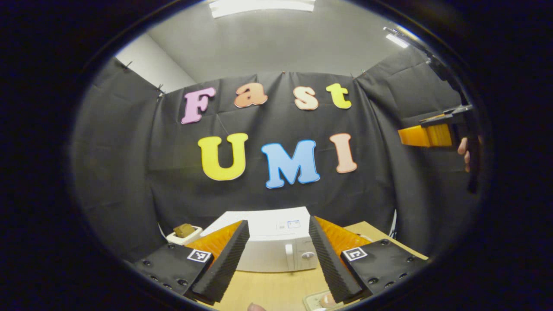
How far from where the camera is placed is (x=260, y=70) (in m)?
2.294

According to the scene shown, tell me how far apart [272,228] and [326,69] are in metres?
3.173

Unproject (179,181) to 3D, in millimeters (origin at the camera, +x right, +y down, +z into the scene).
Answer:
(-676, 172, 766)

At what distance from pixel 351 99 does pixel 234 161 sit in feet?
3.773

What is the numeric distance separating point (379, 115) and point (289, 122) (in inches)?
31.67

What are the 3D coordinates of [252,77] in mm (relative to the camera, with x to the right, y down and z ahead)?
(-217, -795, 985)

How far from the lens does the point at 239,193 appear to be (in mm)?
824

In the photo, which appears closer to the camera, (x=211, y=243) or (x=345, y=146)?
(x=211, y=243)

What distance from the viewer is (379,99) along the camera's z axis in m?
0.828

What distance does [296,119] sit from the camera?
0.948 meters

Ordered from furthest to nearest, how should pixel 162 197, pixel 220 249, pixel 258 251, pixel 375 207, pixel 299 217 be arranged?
1. pixel 375 207
2. pixel 162 197
3. pixel 299 217
4. pixel 258 251
5. pixel 220 249

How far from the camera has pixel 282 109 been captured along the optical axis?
3.128 feet

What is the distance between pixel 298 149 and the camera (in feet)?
2.996

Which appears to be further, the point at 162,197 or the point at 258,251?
the point at 162,197

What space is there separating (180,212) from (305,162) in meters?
0.971

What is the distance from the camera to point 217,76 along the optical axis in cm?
226.3

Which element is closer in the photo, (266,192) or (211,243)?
(211,243)

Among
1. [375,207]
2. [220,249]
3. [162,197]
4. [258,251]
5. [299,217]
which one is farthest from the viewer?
[375,207]

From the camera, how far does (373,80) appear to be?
851 millimetres

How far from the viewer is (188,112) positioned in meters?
0.880

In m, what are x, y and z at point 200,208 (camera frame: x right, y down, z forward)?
(-0.508, 0.371, 0.761)

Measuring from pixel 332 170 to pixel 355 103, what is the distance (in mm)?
747

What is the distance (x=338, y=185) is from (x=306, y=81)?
3.298 ft
